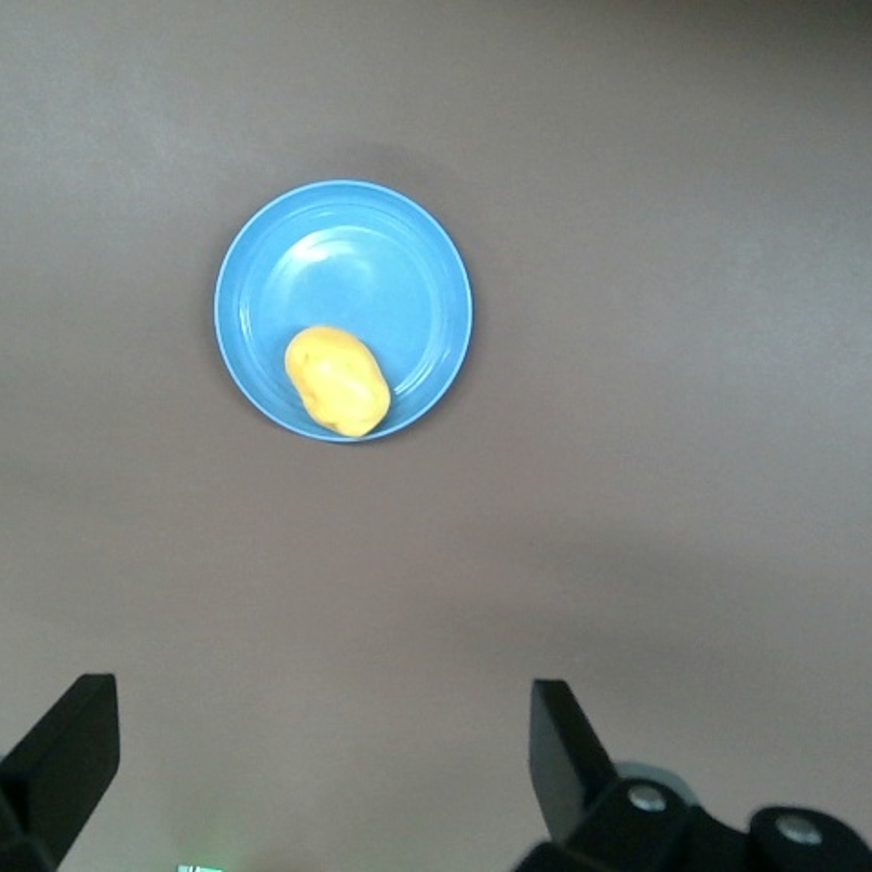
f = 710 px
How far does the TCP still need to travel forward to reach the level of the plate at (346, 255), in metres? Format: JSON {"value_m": 0.409}
